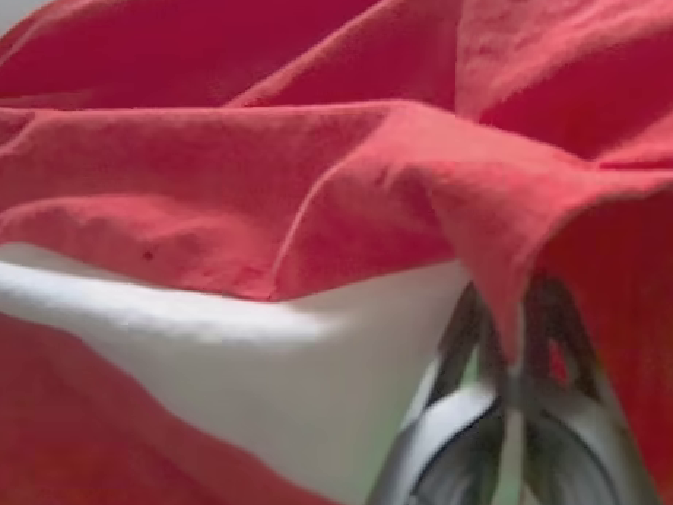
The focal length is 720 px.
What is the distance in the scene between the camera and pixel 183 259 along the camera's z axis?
0.16m

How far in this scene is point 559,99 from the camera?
0.418 ft

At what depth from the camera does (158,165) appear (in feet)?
0.59

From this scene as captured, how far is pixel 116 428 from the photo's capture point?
0.17 meters

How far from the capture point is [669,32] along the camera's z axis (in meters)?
0.12

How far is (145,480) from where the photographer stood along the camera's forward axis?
0.16 m
